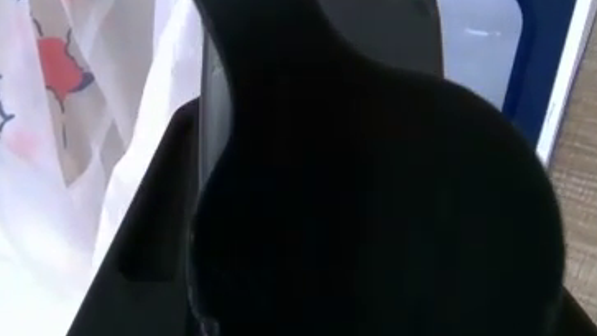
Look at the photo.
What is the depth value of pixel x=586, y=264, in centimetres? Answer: 20.2
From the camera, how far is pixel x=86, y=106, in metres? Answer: 0.289
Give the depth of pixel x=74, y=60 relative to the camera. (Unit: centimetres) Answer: 29.4
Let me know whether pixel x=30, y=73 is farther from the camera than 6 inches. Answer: yes
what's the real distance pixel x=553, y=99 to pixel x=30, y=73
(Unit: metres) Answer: 0.257
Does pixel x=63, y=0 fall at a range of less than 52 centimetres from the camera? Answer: yes
